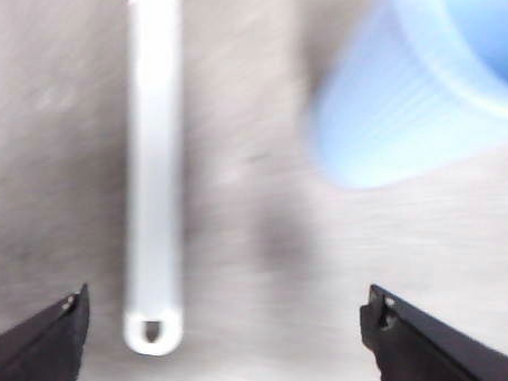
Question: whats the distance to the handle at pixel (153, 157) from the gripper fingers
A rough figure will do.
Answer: 5in

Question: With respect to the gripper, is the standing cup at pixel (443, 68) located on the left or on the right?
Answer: right

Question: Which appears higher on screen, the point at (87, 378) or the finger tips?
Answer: the finger tips

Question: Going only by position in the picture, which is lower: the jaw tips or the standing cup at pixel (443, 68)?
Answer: the jaw tips

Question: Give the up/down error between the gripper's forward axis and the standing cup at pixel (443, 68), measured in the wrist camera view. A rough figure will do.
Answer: 2in up

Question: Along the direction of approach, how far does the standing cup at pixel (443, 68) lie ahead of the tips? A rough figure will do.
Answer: 2in

